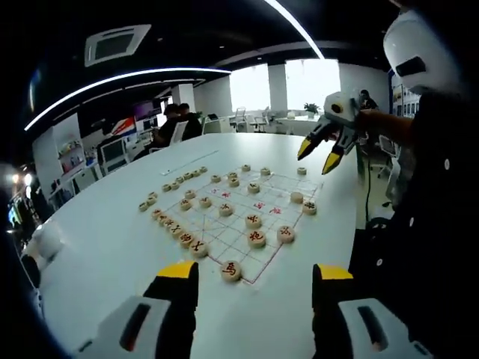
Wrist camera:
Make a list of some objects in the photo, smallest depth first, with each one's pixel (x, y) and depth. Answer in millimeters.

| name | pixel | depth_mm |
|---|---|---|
| white chessboard sheet | [268, 197] | 326 |
| computer monitor | [142, 110] | 2214 |
| green potted plant | [312, 108] | 2632 |
| office chair | [260, 123] | 4242 |
| office chair | [239, 120] | 4363 |

